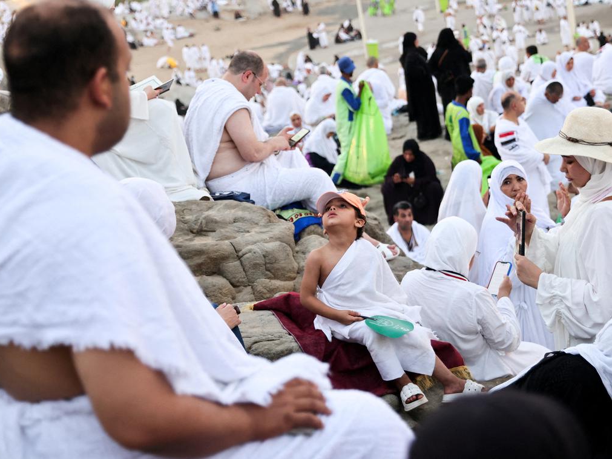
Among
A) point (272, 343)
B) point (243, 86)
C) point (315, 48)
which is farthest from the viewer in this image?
point (315, 48)

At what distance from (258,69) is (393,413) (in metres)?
4.39

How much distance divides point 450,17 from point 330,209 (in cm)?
2743

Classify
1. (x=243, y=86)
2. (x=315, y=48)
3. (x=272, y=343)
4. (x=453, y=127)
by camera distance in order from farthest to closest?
(x=315, y=48) > (x=453, y=127) > (x=243, y=86) > (x=272, y=343)

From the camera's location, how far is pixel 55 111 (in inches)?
53.3

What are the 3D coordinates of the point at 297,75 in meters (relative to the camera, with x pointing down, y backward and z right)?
(-5.16, -23.88, -0.28)

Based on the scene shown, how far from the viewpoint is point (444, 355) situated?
11.7 ft

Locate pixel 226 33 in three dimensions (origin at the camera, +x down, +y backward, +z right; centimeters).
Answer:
(-1067, -3888, -432)

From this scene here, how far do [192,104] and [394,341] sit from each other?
3.06 m

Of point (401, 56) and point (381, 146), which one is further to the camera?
point (401, 56)

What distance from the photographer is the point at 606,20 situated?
28.1 meters

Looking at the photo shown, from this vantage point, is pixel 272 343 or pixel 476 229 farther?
pixel 476 229

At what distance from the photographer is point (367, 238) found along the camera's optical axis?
5.06 meters

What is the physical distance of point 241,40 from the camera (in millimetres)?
37723

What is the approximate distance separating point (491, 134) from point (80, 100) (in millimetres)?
9627

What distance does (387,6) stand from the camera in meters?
33.4

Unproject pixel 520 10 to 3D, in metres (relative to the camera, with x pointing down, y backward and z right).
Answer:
(-9.43, -30.74, 9.24)

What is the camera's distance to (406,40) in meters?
13.0

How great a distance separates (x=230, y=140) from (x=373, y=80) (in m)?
8.84

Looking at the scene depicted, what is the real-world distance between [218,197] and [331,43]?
30642 mm

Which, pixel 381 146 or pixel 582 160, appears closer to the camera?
pixel 582 160

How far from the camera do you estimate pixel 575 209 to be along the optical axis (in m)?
3.72

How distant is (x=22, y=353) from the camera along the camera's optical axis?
1.29 meters
